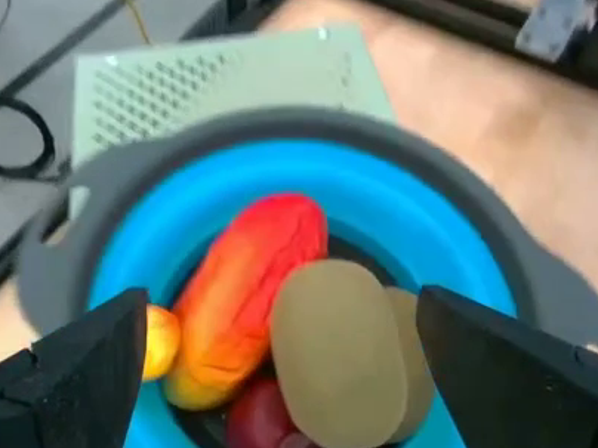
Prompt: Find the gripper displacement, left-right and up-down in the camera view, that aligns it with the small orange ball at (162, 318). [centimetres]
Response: Left 4.2cm; down 5.4cm.

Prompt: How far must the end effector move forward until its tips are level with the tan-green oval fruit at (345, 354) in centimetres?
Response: Around 4.2cm.

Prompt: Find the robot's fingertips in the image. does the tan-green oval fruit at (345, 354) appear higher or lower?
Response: Lower.

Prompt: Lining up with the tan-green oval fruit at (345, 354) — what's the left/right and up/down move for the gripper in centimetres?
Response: Right 2.7cm; down 4.4cm.

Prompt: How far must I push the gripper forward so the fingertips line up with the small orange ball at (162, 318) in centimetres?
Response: Around 8.1cm.

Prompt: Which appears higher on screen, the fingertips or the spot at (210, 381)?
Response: The fingertips.

